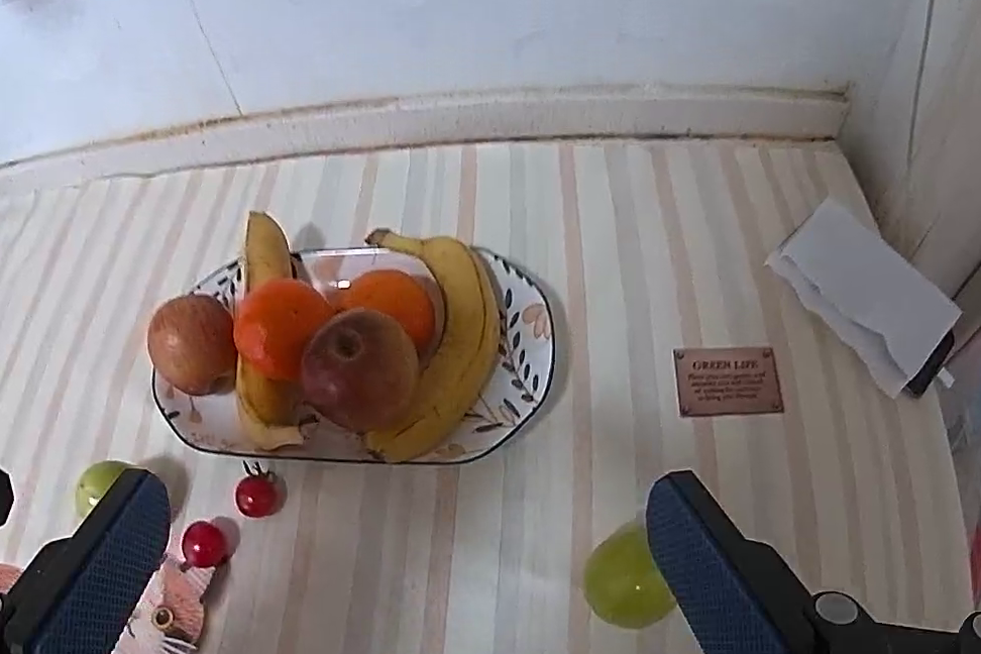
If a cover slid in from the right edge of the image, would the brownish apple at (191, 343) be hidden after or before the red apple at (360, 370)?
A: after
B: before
A
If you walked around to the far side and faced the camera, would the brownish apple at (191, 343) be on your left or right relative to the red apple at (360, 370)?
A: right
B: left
A
